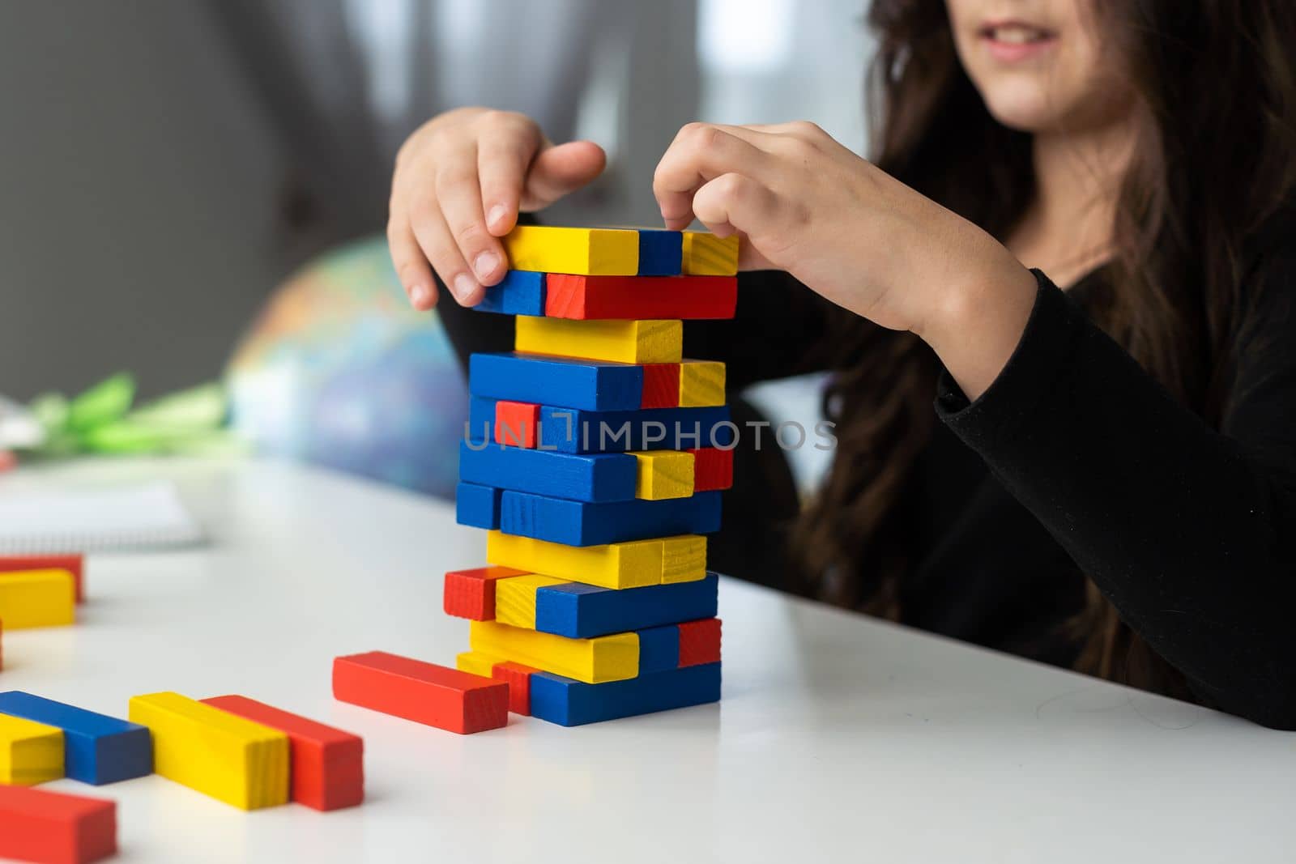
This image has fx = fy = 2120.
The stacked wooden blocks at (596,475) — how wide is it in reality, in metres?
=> About 0.081 metres.
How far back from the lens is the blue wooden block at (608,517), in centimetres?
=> About 63.0 centimetres.
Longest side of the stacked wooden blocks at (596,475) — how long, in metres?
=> About 0.149 metres.
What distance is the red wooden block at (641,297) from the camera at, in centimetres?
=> About 63.7 centimetres.
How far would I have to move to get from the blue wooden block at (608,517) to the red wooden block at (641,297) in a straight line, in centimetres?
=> About 6.7 centimetres.
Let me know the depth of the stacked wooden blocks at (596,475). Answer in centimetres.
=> About 62.2 centimetres.
